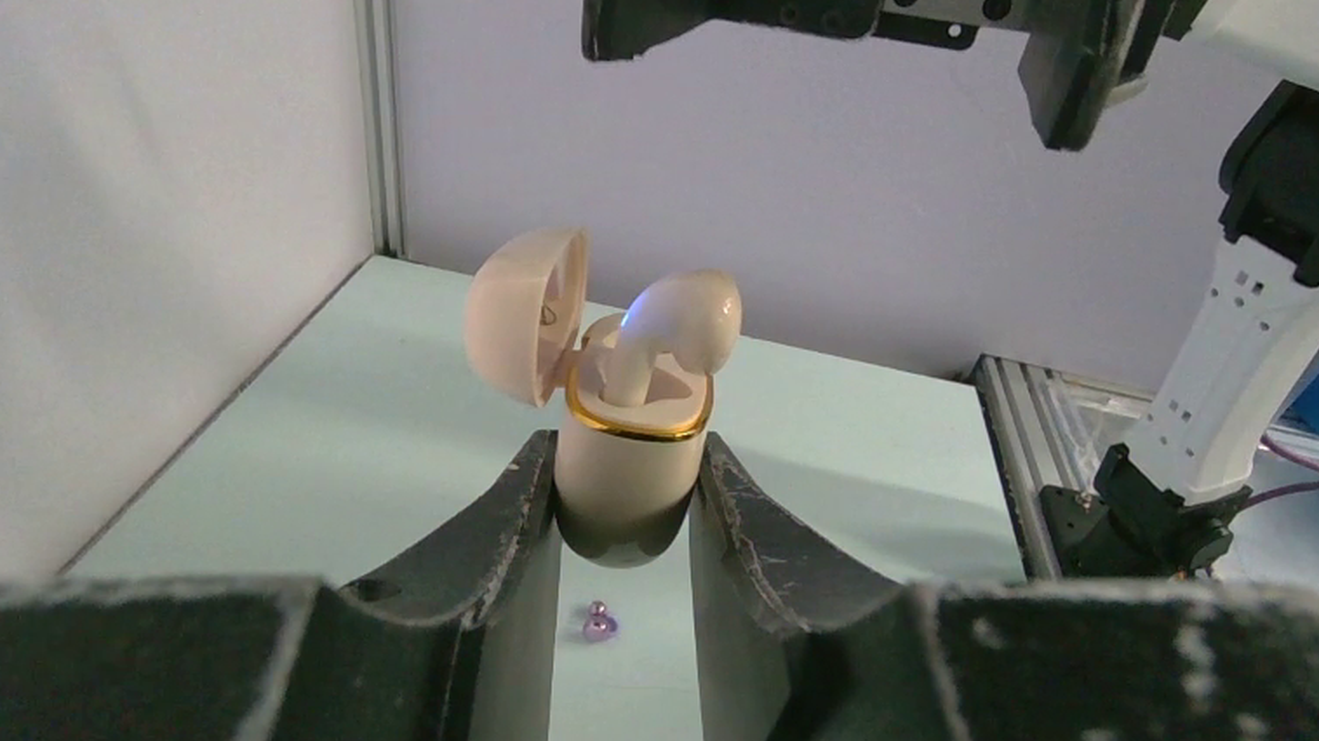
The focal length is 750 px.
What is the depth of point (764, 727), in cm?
6.0
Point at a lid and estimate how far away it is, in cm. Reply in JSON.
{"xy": [524, 300], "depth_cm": 10.6}
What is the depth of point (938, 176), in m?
0.764
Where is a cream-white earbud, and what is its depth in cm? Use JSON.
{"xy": [682, 317], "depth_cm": 10.8}
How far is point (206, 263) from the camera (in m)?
0.597
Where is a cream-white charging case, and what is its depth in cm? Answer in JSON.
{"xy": [627, 460], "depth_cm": 10.8}
